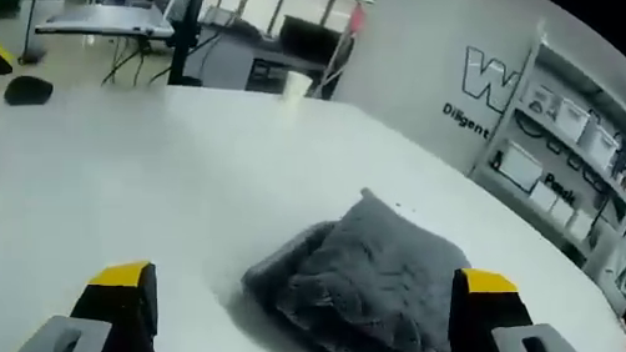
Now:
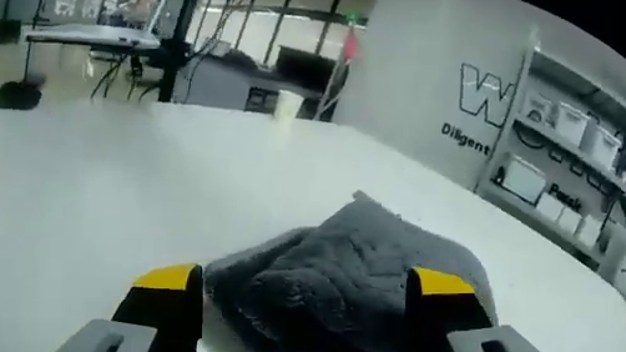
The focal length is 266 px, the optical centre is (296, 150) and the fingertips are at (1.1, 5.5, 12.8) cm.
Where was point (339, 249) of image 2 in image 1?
[353, 252]
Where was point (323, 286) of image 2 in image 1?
[346, 289]
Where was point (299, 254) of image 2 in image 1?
[322, 258]
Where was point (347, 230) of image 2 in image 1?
[358, 232]
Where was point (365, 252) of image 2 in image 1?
[374, 254]
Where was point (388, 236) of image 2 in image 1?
[393, 237]
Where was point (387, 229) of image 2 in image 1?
[391, 229]
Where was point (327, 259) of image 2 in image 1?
[345, 262]
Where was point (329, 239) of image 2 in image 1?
[344, 242]
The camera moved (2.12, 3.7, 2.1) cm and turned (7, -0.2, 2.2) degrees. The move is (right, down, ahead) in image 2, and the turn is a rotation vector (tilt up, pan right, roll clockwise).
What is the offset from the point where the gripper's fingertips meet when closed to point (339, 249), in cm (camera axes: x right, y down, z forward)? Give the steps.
Same point in image 1: (353, 252)
Lens distortion: too large to triangulate
Depth by eye ≈ 15.1 cm
Right of the camera ≈ 2.6 cm
Down from the camera ≈ 6.0 cm
From the fingertips = (right, down, depth) - fingertips = (2.6, 6.0, 15.1) - (1.1, 5.5, 12.8) = (1.5, 0.5, 2.3) cm
Would closing now pinch that exact spot? no
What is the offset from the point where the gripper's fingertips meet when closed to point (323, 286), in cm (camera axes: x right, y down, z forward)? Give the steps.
Same point in image 1: (346, 289)
Lens distortion: too large to triangulate
Depth by eye ≈ 11.1 cm
Right of the camera ≈ 1.3 cm
Down from the camera ≈ 6.3 cm
From the fingertips = (right, down, depth) - fingertips = (1.3, 6.3, 11.1) - (1.1, 5.5, 12.8) = (0.2, 0.8, -1.7) cm
Would closing now pinch that exact spot? yes
